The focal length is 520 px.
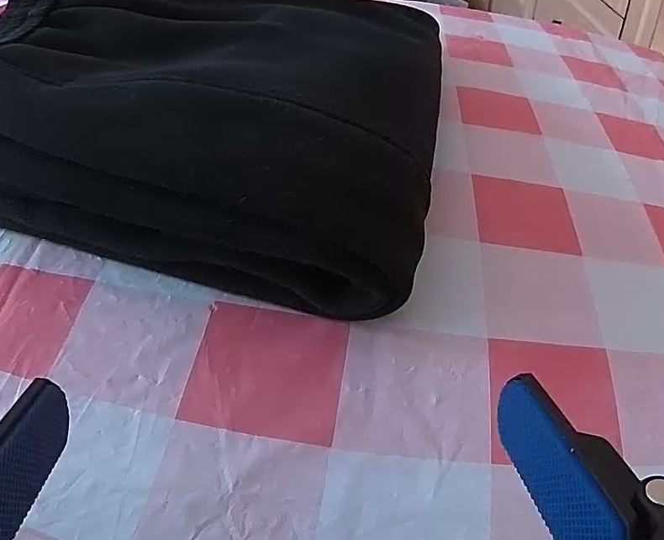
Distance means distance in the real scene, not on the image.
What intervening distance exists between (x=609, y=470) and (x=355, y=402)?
13.5 cm

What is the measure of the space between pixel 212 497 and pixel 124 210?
0.431 ft

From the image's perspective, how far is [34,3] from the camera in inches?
11.47

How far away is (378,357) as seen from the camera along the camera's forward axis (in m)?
0.22

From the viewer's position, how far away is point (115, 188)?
0.22 meters

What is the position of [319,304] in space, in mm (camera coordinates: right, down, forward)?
(-5, 15, 224)

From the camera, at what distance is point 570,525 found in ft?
0.26

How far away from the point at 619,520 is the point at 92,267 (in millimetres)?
248

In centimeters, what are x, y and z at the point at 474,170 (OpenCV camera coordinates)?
(9.2, -6.2, 31.8)

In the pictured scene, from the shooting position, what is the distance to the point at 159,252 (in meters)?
0.23

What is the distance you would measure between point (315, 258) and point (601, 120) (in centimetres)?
30.8

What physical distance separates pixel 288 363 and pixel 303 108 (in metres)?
0.11

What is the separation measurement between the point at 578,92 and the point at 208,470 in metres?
0.42

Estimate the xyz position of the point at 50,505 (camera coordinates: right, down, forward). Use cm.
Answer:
(-10.4, 9.2, 16.1)

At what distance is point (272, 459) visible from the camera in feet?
0.61

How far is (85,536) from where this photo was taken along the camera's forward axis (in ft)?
0.51

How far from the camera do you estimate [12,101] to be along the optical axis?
21.3 cm

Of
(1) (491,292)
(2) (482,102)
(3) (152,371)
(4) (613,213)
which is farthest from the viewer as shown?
(2) (482,102)

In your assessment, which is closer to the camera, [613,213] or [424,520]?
[424,520]

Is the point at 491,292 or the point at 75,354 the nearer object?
the point at 75,354

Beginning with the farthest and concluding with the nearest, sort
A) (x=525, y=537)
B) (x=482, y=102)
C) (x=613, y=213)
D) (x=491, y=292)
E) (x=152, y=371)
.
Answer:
(x=482, y=102) → (x=613, y=213) → (x=491, y=292) → (x=152, y=371) → (x=525, y=537)

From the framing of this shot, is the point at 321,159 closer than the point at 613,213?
Yes

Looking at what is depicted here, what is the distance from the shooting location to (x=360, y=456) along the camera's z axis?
189 millimetres
